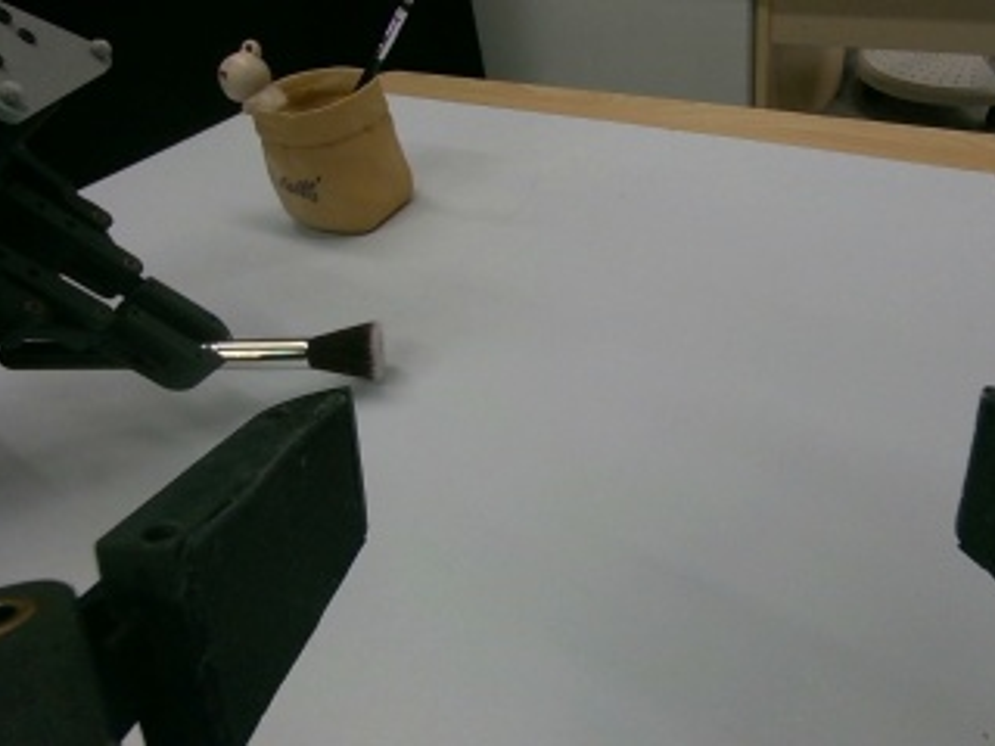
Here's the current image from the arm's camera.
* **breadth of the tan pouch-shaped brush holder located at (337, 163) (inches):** 3.0
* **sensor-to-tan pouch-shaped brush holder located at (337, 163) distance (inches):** 15.0
